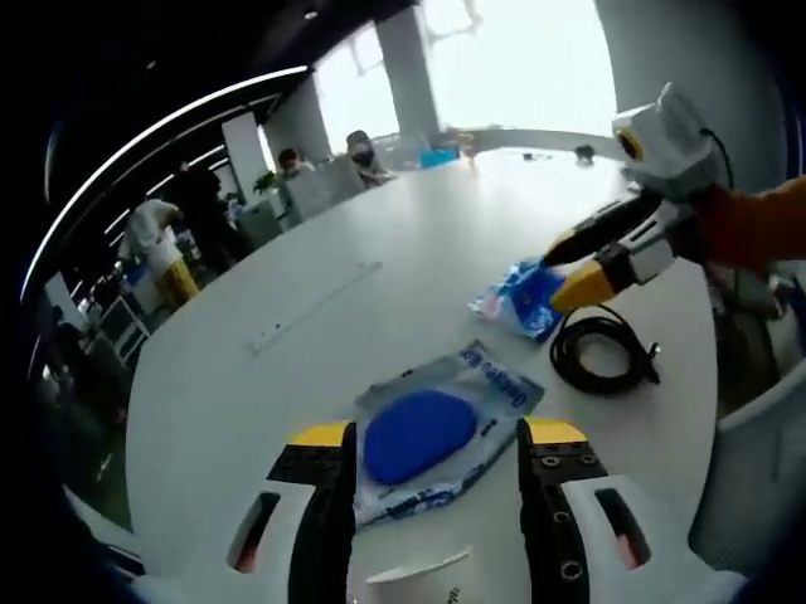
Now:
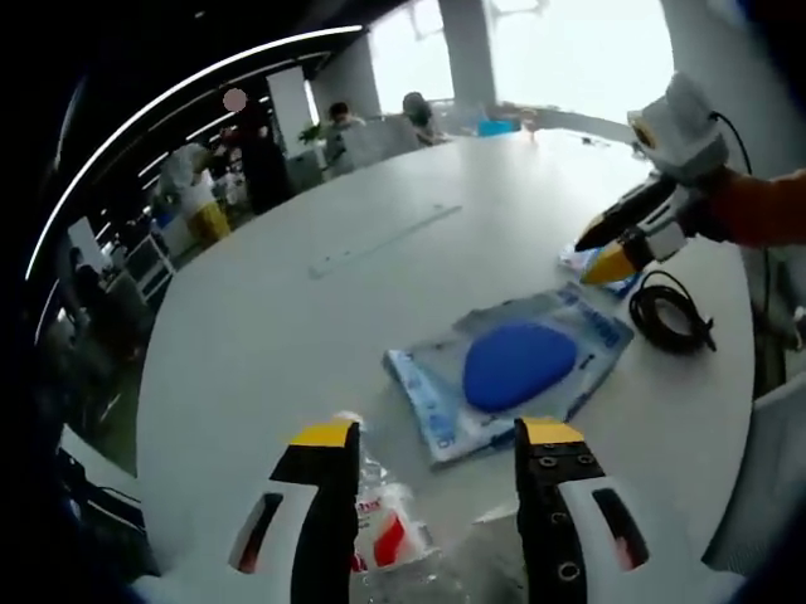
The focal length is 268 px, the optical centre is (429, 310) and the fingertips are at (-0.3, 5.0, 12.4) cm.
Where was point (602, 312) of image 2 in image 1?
[508, 371]
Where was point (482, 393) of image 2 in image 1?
[380, 468]
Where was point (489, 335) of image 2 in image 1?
[389, 408]
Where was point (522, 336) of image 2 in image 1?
[421, 407]
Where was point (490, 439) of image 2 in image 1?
[386, 511]
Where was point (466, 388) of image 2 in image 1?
[366, 463]
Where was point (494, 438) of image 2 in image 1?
[389, 510]
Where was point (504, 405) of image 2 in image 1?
[402, 478]
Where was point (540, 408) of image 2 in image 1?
[437, 480]
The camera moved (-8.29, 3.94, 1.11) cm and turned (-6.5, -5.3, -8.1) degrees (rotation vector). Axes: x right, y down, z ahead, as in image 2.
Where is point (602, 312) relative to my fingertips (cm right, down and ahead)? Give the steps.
Same point in image 1: (508, 371)
Lens distortion: too large to triangulate
Depth by eye ≈ 22.8 cm
Right of the camera ≈ 17.3 cm
Down from the camera ≈ 0.2 cm
Offset = (right, down, depth) - fingertips = (17.3, 0.2, 22.8) - (-0.3, 5.0, 12.4) = (17.6, -4.8, 10.4) cm
Between the fingers? no
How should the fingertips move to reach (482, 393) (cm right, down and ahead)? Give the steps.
Same point in image 1: (380, 468)
Lens distortion: too large to triangulate
Depth by eye ≈ 20.4 cm
Right of the camera ≈ 4.3 cm
Down from the camera ≈ 6.6 cm
Offset = (right, down, depth) - fingertips = (4.3, 6.6, 20.4) - (-0.3, 5.0, 12.4) = (4.6, 1.6, 8.0) cm
Between the fingers? no
